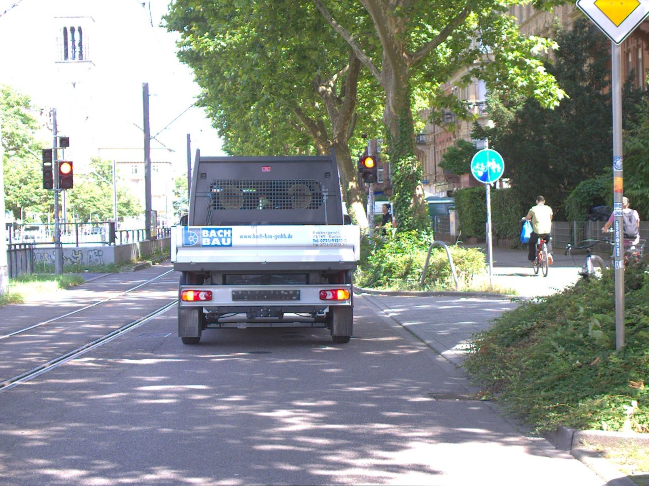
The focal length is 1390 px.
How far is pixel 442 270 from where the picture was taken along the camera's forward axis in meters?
26.7

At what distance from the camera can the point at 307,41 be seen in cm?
3701

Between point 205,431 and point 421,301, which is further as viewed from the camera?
point 421,301

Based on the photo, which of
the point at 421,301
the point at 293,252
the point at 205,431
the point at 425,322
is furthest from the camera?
the point at 421,301

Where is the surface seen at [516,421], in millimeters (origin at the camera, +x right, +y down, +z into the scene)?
(1385, 1277, 10016)

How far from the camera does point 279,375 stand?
13407 mm

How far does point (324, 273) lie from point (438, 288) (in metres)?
9.98

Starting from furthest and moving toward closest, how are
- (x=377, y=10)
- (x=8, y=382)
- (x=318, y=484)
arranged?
(x=377, y=10), (x=8, y=382), (x=318, y=484)

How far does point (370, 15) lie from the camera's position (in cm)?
3691

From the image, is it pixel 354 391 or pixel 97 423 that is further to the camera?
pixel 354 391

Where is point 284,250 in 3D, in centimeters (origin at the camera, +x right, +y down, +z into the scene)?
(-44, 8, 1507)

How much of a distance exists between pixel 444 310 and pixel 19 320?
21.2ft

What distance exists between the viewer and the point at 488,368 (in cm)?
1209

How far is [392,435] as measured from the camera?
950cm

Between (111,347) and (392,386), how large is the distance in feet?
16.4

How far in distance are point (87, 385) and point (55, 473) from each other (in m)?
4.42

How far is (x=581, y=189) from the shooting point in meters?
47.2

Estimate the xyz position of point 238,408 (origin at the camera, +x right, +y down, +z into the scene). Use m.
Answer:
(-0.69, 1.31, 11.04)

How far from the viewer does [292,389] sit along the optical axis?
1226cm

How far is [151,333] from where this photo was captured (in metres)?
18.1

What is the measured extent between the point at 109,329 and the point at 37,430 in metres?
8.67

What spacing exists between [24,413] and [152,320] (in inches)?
379

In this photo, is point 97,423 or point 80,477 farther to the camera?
point 97,423
